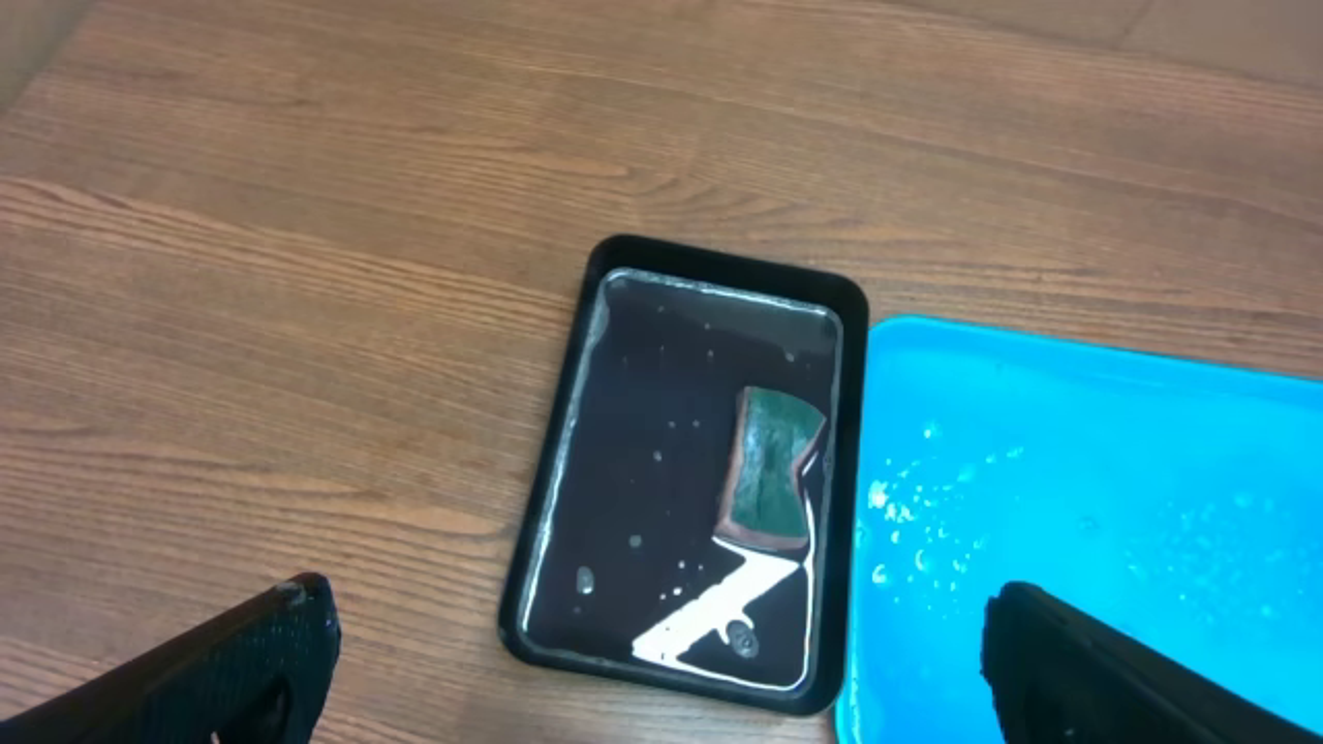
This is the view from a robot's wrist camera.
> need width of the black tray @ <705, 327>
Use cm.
Around 19.1 centimetres, I'd say.
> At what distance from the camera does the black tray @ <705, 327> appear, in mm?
458 millimetres from the camera.
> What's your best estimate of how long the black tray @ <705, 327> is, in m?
Best guess, 0.267 metres.
